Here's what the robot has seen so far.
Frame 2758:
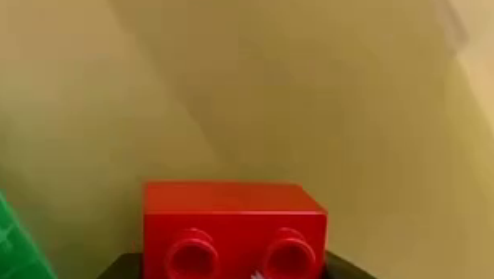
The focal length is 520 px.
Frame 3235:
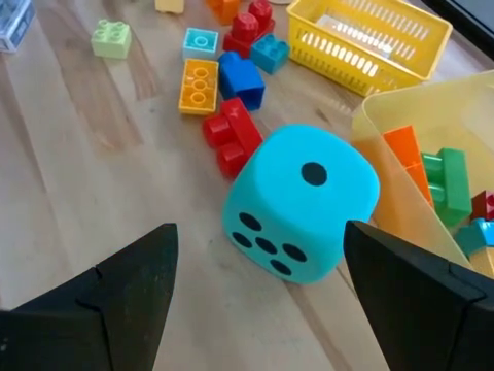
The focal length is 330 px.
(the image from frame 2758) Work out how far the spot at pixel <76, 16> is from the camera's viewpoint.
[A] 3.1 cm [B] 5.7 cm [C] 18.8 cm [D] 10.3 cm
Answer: D
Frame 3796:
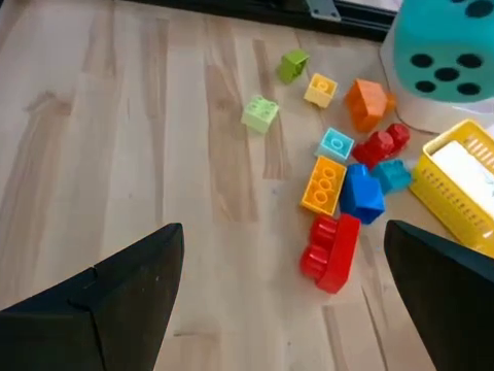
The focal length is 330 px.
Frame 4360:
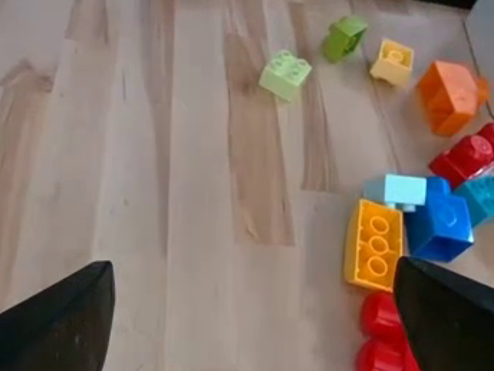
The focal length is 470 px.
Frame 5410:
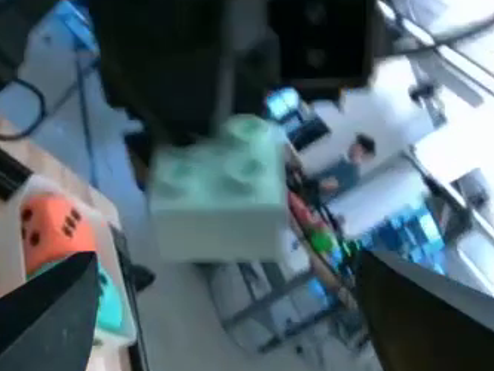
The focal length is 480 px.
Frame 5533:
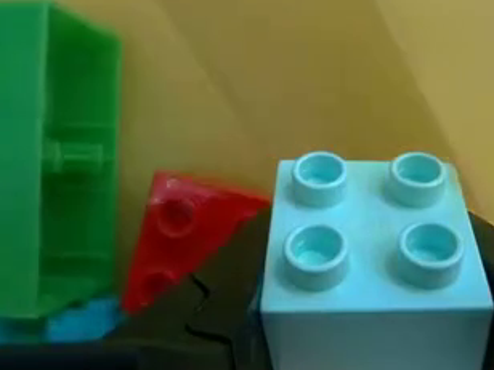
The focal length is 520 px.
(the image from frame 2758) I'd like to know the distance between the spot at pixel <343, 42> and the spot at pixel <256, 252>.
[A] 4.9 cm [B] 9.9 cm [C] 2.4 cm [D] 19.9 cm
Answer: A
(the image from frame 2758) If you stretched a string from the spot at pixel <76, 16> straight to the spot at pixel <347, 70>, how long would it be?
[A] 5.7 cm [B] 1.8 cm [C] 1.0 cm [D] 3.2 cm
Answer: A
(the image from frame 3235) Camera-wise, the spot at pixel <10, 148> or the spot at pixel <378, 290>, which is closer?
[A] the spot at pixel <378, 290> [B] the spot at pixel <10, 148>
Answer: A
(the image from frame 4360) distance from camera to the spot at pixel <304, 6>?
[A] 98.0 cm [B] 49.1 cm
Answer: B
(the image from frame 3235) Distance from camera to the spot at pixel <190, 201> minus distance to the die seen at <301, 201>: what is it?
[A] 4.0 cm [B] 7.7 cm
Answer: B
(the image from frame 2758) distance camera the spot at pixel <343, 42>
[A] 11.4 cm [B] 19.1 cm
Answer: A
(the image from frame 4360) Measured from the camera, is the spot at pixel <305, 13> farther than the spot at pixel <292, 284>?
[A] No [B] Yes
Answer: B
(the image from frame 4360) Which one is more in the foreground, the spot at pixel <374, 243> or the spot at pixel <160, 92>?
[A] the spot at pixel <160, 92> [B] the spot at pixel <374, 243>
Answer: B
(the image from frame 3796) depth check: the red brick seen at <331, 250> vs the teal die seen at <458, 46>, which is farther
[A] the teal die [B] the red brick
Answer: B
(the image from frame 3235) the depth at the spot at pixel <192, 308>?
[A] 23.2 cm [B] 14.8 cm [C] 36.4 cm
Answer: A
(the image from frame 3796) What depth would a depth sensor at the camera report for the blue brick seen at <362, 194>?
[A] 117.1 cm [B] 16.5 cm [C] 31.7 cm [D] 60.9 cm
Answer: C
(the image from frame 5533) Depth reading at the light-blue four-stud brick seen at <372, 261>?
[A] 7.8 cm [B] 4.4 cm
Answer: A
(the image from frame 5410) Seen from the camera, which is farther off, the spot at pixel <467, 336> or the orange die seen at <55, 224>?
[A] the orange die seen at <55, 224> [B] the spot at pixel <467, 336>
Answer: A
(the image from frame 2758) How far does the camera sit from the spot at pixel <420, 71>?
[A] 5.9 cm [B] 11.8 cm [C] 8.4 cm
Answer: B
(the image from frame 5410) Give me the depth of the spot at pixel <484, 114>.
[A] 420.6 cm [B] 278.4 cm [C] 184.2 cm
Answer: A
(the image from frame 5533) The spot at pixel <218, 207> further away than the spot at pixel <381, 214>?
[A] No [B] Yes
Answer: B
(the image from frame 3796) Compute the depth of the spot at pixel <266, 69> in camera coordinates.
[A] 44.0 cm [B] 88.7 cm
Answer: A
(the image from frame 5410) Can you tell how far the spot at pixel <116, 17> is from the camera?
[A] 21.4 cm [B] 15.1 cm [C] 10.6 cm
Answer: B
